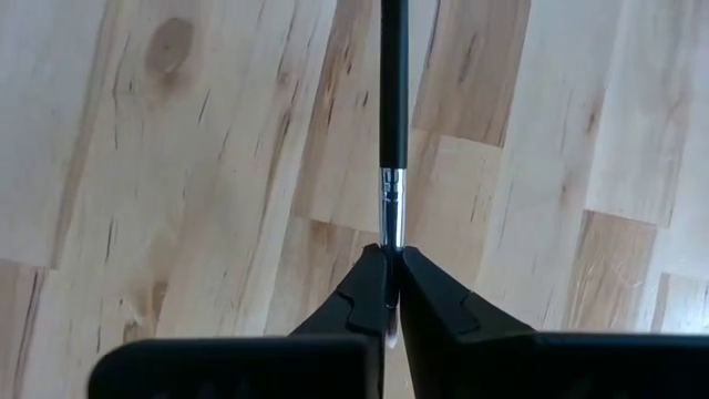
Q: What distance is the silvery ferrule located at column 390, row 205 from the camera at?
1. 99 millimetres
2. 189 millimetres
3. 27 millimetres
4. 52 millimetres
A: 1
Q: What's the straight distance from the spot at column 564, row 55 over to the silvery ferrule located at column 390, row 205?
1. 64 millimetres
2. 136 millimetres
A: 2
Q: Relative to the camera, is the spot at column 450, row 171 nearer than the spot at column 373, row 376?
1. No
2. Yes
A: 1
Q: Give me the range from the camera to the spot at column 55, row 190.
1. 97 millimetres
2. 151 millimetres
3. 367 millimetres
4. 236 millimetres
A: 2
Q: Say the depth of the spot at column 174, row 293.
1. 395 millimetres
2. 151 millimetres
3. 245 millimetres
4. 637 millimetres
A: 2
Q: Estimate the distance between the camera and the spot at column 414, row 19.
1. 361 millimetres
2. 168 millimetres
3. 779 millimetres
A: 2
